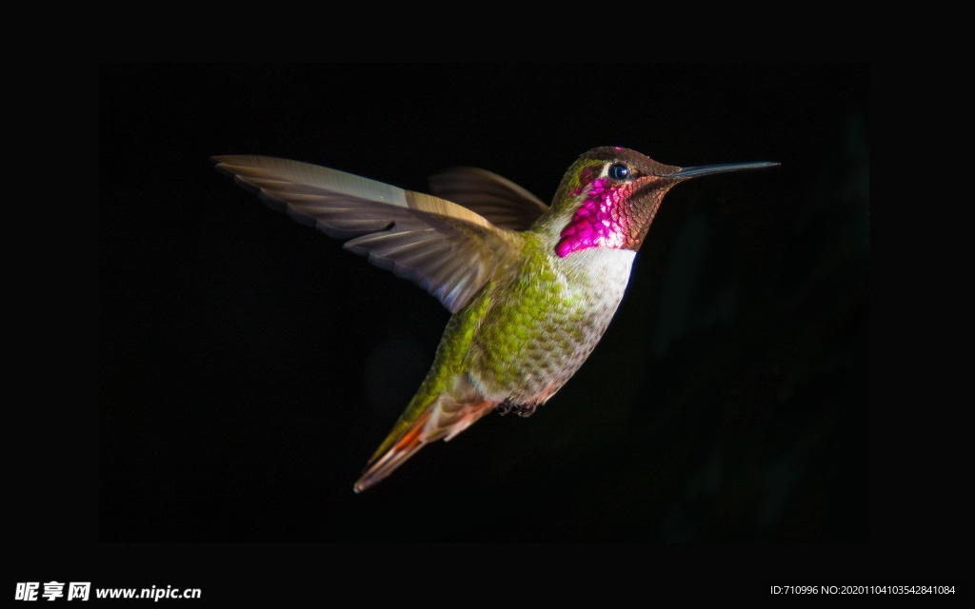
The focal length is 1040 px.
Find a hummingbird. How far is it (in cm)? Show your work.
Location: (488, 271)
Endpoints: (219, 169), (769, 166)
Span in pixels = sqrt((769 - 219)^2 + (169 - 166)^2) = 550 px
Physical span: about 9.7 cm
Distance = focal length * physical span / span in pixels = 1040 * 9.7 / 550 = 18.3 cm
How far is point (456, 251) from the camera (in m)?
0.181
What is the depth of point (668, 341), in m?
0.227
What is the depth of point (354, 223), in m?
0.171
